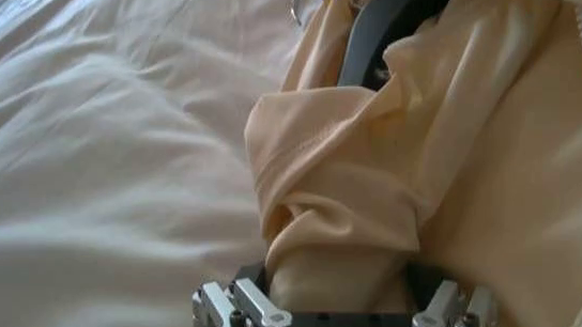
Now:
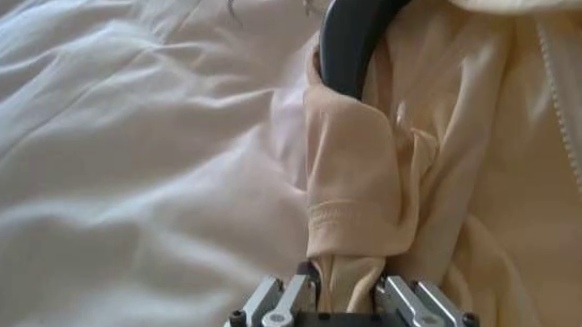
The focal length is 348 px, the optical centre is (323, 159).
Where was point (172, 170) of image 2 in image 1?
[144, 179]
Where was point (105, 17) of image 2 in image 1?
[83, 52]
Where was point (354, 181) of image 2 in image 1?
[301, 151]
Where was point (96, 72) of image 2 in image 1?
[74, 101]
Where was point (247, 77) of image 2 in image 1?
[215, 85]
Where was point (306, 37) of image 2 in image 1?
[269, 40]
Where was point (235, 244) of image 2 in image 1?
[201, 235]
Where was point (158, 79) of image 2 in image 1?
[132, 99]
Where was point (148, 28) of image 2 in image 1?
[124, 56]
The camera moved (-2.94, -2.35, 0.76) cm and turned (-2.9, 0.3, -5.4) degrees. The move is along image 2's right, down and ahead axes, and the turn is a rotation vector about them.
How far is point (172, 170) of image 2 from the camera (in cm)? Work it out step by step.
Same point in image 1: (144, 179)
Lens distortion: small
Corrected for the turn = (144, 179) rotated by (2.9, -0.3, 5.4) degrees = (142, 144)
Disparity in x = 142 - 172 = -30 px
Pixels from centre = 142 - 323 = -181 px
Depth = (focal length * move right - pixels from centre * move ahead) / disparity = (348 * (-2.94) - (-181) * 0.76) / (-30) = (-1023.12 - (-137.56)) / (-30) = -885.56 / (-30) = 29.5 cm
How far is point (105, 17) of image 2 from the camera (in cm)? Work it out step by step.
Same point in image 1: (83, 52)
Lens distortion: small, but non-square pixels can throw off triangulation
Depth by eye: about 46.5 cm
